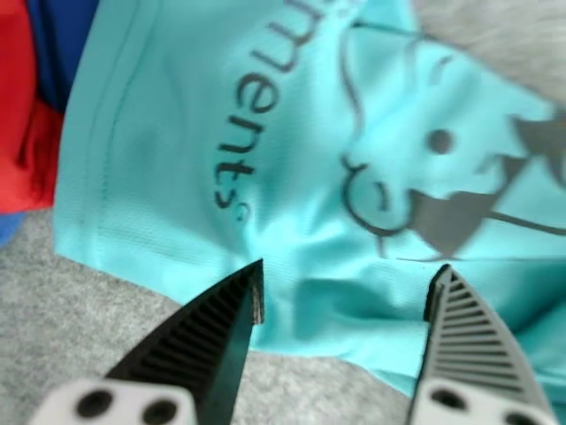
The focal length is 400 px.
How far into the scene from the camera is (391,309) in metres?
0.148

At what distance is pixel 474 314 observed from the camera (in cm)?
9.8

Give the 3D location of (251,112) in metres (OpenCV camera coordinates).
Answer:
(-0.010, -0.034, 0.134)

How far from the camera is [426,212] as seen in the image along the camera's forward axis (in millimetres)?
144

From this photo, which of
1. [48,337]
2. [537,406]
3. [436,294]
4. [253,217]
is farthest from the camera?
[48,337]

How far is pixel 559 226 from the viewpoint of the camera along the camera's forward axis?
5.60 inches

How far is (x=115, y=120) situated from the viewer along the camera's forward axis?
0.129 meters

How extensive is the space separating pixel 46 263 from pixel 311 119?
0.389 ft

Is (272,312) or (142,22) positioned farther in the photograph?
(272,312)

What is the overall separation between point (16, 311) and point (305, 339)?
0.118m

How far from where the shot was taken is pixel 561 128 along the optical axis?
0.467 ft

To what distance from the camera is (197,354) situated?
3.51 inches

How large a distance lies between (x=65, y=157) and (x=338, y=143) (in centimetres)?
8.9

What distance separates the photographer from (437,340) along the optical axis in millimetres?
91

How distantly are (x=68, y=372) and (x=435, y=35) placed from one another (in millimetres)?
197

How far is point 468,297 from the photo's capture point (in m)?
0.105

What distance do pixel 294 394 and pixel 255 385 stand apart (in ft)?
0.057

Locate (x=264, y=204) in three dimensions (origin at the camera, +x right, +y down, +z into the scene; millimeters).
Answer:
(-6, -3, 138)

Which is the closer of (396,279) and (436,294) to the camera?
(436,294)

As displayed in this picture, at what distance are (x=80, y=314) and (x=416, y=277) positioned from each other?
0.134 m

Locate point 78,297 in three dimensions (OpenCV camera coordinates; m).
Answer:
(-0.083, 0.034, 0.162)

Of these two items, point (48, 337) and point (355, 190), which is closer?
point (355, 190)

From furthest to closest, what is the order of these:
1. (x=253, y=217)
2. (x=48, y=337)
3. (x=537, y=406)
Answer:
(x=48, y=337) → (x=253, y=217) → (x=537, y=406)
